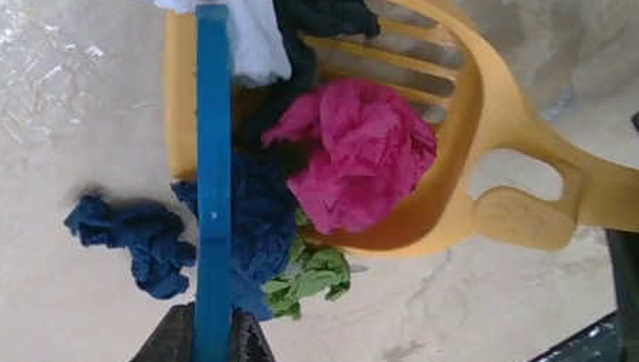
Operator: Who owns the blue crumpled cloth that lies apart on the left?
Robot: The photo does not show who owns that blue crumpled cloth, so this cannot be determined.
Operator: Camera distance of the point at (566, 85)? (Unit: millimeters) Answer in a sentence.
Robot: The estimated depth of the point at (566, 85) from the camera is 246 millimetres.
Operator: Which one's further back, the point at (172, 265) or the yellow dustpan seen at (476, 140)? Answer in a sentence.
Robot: Of the point at (172, 265) and the yellow dustpan seen at (476, 140), the one with the larger depth is the point at (172, 265).
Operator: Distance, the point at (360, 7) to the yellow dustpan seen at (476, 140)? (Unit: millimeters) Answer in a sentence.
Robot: The vector from the point at (360, 7) to the yellow dustpan seen at (476, 140) has a length of 54 millimetres.
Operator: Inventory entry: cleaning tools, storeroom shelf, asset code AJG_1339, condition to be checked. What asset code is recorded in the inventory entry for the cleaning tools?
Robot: The recorded asset code is AJG_1339.
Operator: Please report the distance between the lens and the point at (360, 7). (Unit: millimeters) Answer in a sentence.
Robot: From the viewpoint of this photo, the point at (360, 7) is 195 millimetres away.
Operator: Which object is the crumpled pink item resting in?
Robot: The crumpled pink item is resting in the yellow-orange scoop with a slotted section.
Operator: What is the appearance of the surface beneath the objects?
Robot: The surface is pale, beige to greyish, with a glossy finish and some uneven markings.
